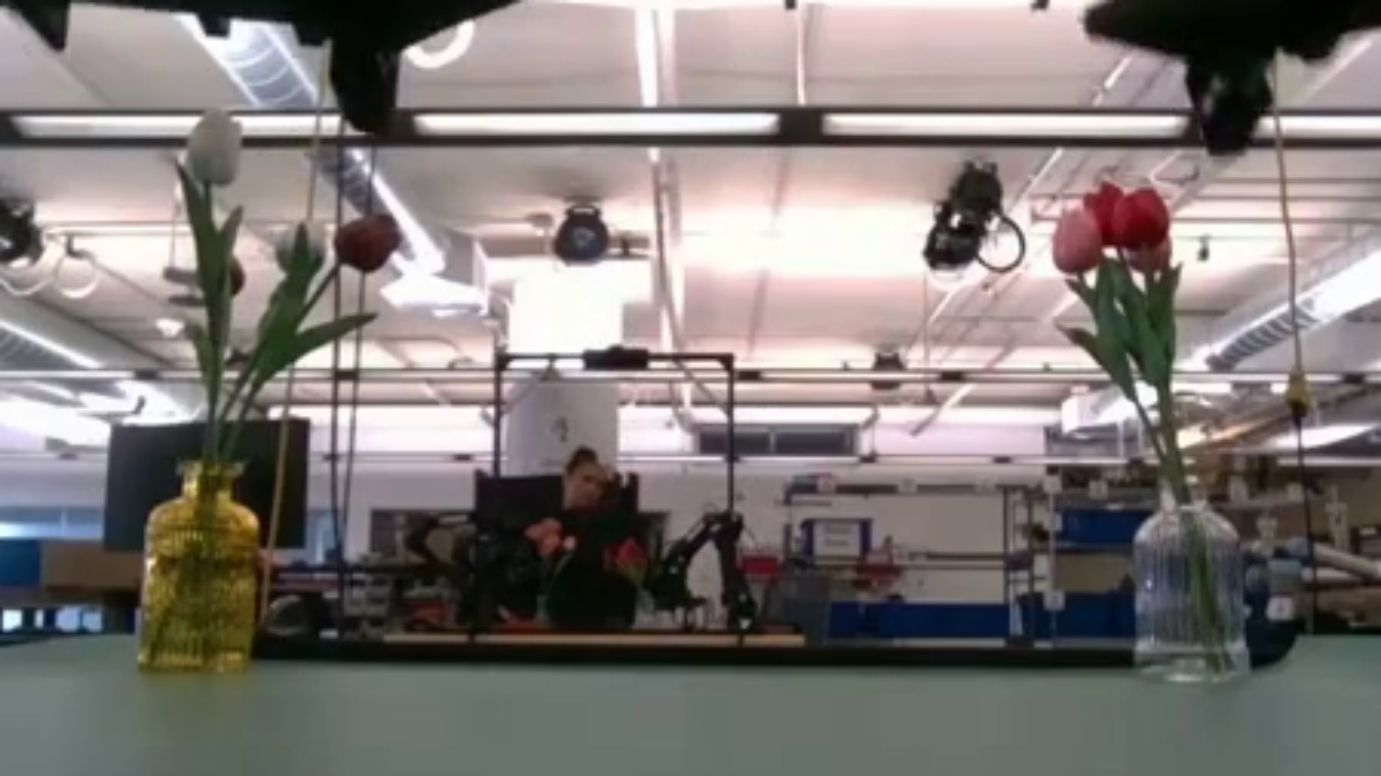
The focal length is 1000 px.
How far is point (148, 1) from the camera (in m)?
0.44
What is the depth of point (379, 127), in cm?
52.2
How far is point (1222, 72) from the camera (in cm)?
45.1
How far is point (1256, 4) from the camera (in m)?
0.41
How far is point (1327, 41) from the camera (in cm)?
43.7
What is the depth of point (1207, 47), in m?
0.44
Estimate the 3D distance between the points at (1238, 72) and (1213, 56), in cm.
1.5
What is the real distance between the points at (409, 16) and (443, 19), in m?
0.01
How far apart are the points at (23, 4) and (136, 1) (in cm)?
4.4
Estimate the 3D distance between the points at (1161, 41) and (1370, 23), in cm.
8.6
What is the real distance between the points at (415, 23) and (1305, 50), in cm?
39.8
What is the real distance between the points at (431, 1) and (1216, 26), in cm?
34.3
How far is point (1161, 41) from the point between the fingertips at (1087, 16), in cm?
3.4
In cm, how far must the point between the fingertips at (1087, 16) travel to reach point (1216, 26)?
5.2
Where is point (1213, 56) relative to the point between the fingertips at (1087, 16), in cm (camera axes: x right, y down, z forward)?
5.6, 1.8, 0.0
